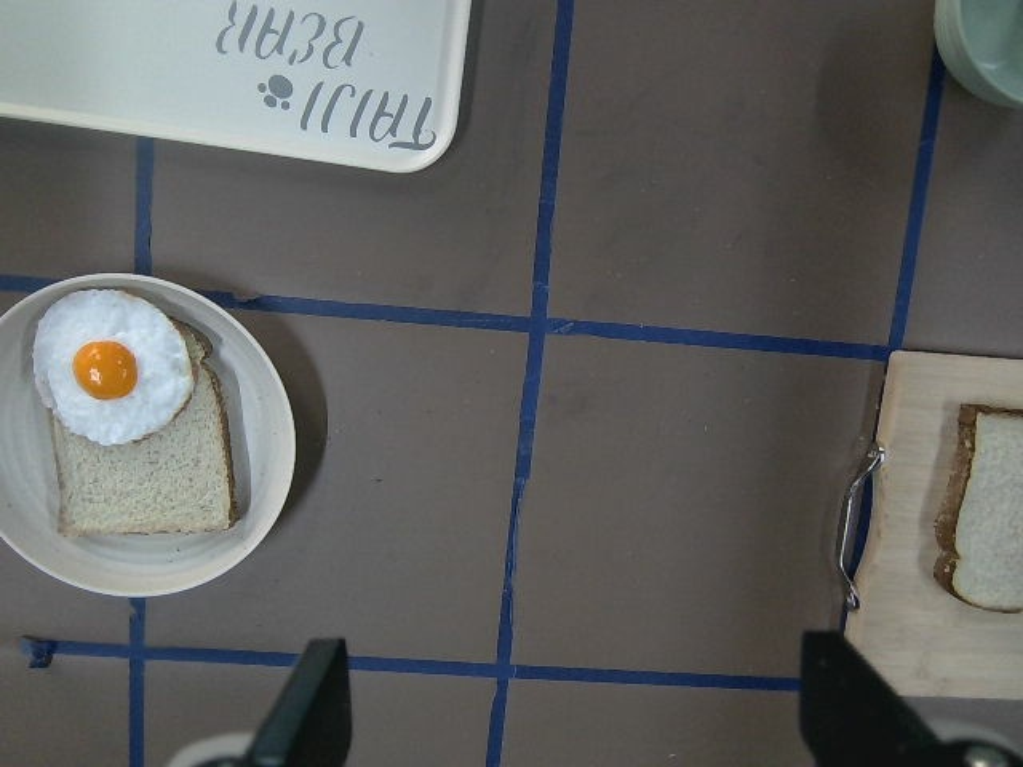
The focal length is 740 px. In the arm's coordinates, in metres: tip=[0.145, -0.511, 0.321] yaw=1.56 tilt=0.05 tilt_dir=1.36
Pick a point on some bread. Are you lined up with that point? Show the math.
Bread: at (979, 568)
Where the gripper would land: (509, 422)
Gap right in the picture ≈ 0.310 m
Gap up in the picture ≈ -0.104 m
Picture right, in the arm's axes = (cos(yaw), sin(yaw)) = (cos(1.56), sin(1.56)) = (0.011, 1.000)
Picture up, in the arm's axes = (-sin(yaw), cos(yaw)) = (-1.000, 0.011)
Move = gap right × picture right + gap up × picture up = 0.310 × (0.011, 1.000) + (-0.104) × (-1.000, 0.011) = (0.107, 0.309) m
Target = tip + move = (0.145, -0.511) + (0.107, 0.309) = (0.252, -0.202) m
Length of the move = √(0.107² + 0.309²) = 0.327 m
Lined up (within 0.02 m)? 0.327 ≥ 0.02, so no
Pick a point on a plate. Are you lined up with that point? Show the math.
Plate: at (122, 566)
Where the gripper would land: (509, 422)
Gap right in the picture ≈ -0.249 m
Gap up in the picture ≈ -0.085 m
Picture right, in the arm's axes = (cos(yaw), sin(yaw)) = (cos(1.56), sin(1.56)) = (0.011, 1.000)
Picture up, in the arm's axes = (-sin(yaw), cos(yaw)) = (-1.000, 0.011)
Move = gap right × picture right + gap up × picture up = -0.249 × (0.011, 1.000) + (-0.085) × (-1.000, 0.011) = (0.082, -0.250) m
Target = tip + move = (0.145, -0.511) + (0.082, -0.250) = (0.227, -0.761) m
Length of the move = √(0.082² + (-0.250)²) = 0.263 m
Lined up (within 0.02 m)? 0.263 ≥ 0.02, so no
